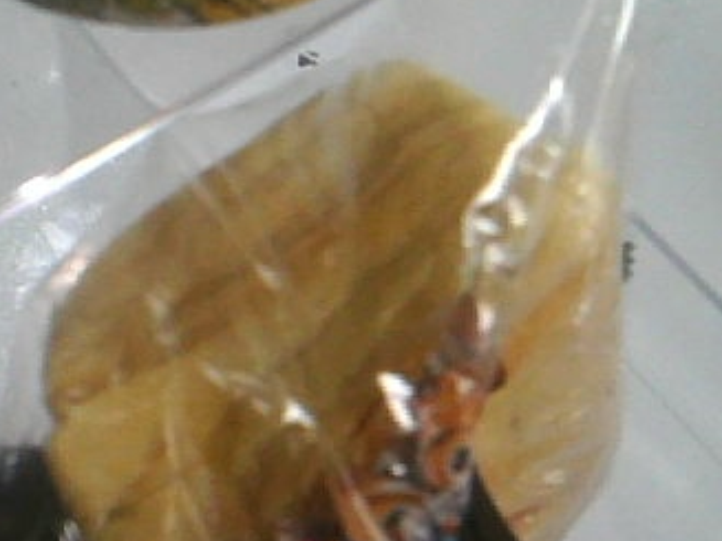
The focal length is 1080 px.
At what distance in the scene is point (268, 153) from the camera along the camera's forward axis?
13.1 cm

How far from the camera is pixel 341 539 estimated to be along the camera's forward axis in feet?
0.31

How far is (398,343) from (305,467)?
1.8cm

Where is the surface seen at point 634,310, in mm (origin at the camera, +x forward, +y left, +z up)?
(329, -79, -12)

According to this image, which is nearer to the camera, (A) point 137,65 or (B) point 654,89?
(A) point 137,65

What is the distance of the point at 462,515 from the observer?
4.13 inches

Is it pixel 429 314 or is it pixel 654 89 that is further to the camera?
pixel 654 89

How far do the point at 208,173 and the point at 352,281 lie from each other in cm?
2.5

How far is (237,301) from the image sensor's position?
113mm

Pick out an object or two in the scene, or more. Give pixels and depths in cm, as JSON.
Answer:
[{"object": "bread", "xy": [272, 383], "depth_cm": 10.5}]

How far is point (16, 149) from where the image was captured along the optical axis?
317 millimetres

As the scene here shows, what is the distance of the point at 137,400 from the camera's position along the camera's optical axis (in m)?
0.10

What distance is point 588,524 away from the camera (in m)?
0.30

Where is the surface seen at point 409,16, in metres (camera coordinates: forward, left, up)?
(0.361, -0.015, 0.083)

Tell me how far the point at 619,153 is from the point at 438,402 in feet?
0.84

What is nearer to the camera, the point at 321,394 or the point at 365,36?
the point at 321,394

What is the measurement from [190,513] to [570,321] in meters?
0.06

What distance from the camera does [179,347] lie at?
10.9cm
